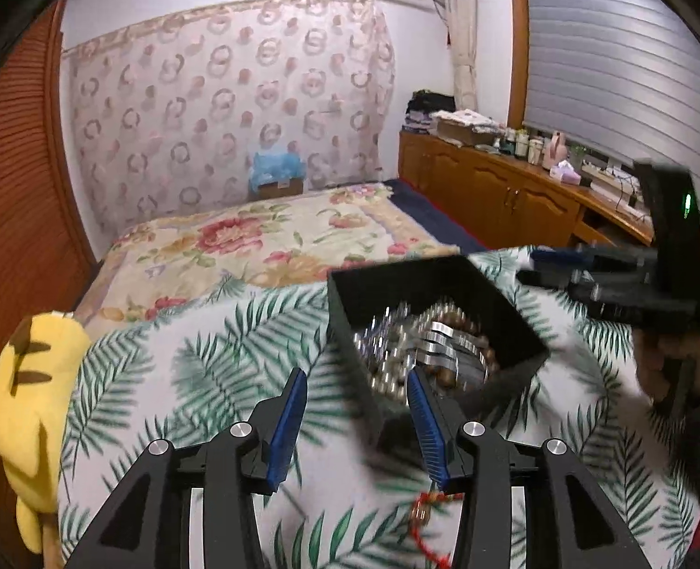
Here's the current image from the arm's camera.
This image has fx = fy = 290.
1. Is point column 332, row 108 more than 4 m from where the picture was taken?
no
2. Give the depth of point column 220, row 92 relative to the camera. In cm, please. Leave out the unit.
141
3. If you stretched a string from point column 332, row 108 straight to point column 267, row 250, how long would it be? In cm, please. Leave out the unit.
140
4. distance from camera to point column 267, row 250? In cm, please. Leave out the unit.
92
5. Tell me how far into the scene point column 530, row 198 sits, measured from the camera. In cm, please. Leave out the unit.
117
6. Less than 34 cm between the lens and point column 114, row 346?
yes
